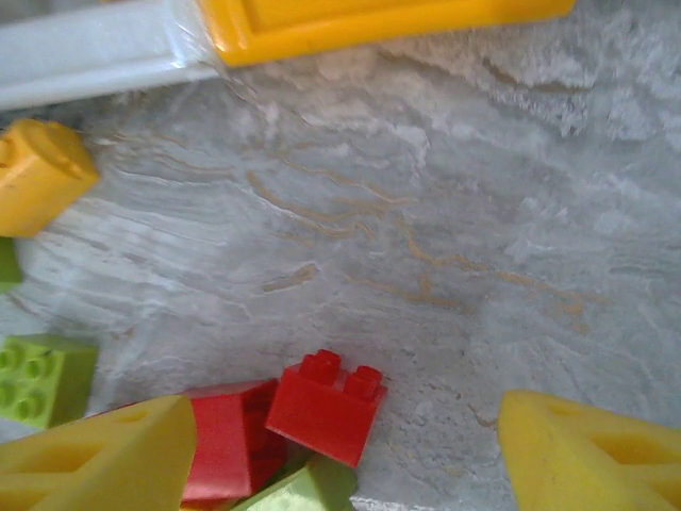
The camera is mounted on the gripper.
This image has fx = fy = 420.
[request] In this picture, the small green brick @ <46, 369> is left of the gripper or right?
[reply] Left.
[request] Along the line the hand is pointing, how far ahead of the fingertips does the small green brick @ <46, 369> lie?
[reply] 6.0 centimetres.
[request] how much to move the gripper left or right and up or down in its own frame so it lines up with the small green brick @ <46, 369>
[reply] Left 11.9 centimetres; down 3.9 centimetres.
